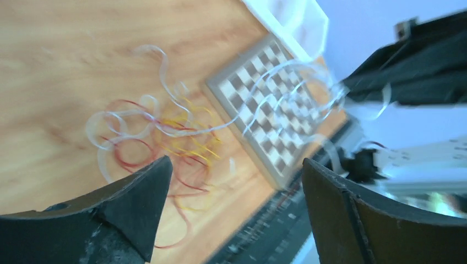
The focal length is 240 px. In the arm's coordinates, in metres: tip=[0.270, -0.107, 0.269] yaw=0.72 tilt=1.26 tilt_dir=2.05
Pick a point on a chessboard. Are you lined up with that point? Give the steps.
Chessboard: at (275, 148)
Spot straight below the gripper: (128, 184)
Offset right in the picture ≈ 0.294 m
Offset up in the picture ≈ 0.096 m
Picture right, in the arm's axes = (cos(yaw), sin(yaw)) = (cos(0.72), sin(0.72)) = (0.752, 0.659)
Picture up, in the arm's axes = (-sin(yaw), cos(yaw)) = (-0.659, 0.752)
Move = offset right × picture right + offset up × picture up = 0.294 × (0.752, 0.659) + 0.096 × (-0.659, 0.752) = (0.158, 0.266) m
Goal = tip + move = (0.270, -0.107) + (0.158, 0.266) = (0.428, 0.159) m
Distance to move = √(0.158² + 0.266²) = 0.309 m
Lined up (within 0.02 m)? 0.309 ≥ 0.02, so no
